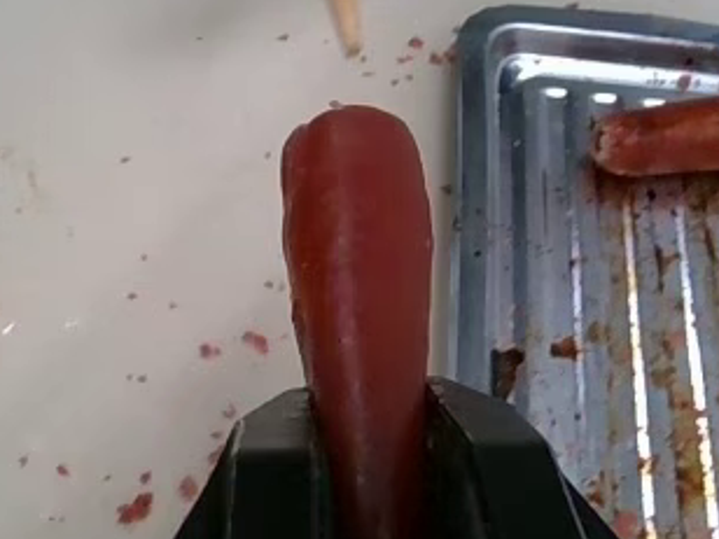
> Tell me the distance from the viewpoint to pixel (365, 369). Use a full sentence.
Pixel (365, 369) lies at roughly 8.6 cm from the camera.
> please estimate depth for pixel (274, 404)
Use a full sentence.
Pixel (274, 404) has a depth from the camera of 9.2 cm.
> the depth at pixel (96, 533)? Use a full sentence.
From the look of it, pixel (96, 533) is 16.4 cm from the camera.
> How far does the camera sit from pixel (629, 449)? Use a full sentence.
The distance from the camera to pixel (629, 449) is 18.2 cm.
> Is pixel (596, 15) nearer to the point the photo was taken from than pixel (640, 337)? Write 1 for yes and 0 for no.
0
